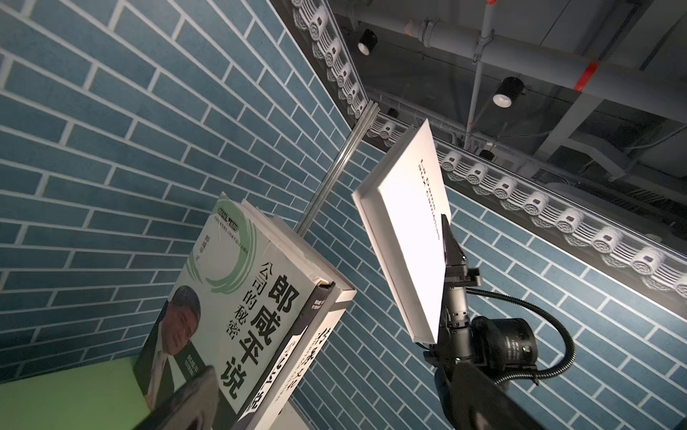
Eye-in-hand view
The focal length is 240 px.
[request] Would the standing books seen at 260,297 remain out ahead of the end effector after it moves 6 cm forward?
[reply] Yep
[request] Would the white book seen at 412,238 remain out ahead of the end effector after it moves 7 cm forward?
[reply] Yep
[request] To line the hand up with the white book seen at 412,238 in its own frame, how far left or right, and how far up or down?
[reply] 8.3 cm right; 2.7 cm down
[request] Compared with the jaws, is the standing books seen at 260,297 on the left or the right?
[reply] Left
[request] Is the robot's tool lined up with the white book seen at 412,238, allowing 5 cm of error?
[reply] Nope
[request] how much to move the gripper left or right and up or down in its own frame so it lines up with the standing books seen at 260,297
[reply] 7.6 cm left; 8.4 cm down
